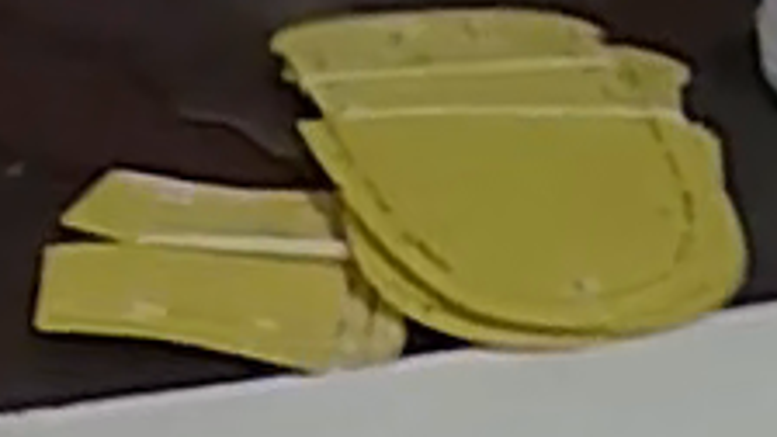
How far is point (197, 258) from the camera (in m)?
0.485
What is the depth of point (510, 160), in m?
0.520
